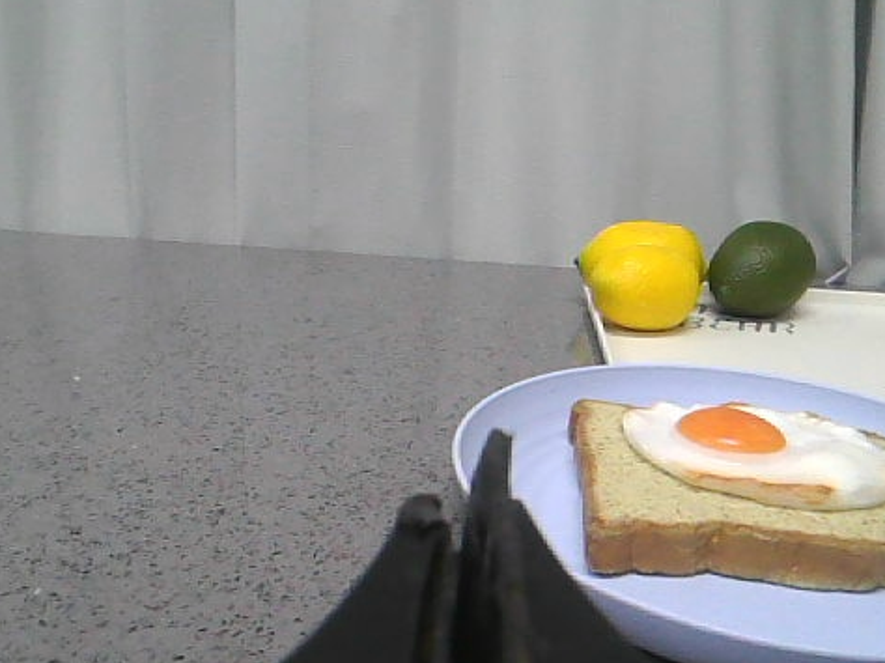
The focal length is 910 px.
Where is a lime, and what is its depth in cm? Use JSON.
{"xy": [764, 266], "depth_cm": 62.0}
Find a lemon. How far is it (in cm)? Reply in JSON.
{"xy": [645, 284], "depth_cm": 57.6}
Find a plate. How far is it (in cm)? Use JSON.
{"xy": [764, 652], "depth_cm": 23.9}
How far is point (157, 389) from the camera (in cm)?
46.4
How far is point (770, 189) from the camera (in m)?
0.768
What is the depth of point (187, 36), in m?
0.726
